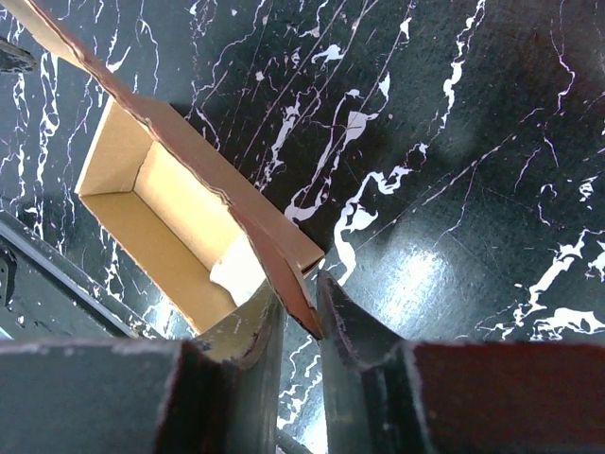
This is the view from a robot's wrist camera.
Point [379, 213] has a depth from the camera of 0.245 metres.
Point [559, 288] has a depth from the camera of 0.210 metres.
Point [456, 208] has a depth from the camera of 0.225 metres.
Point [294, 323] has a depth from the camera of 0.291 metres.
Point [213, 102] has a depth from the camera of 0.283 metres.
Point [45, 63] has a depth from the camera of 0.353 metres.
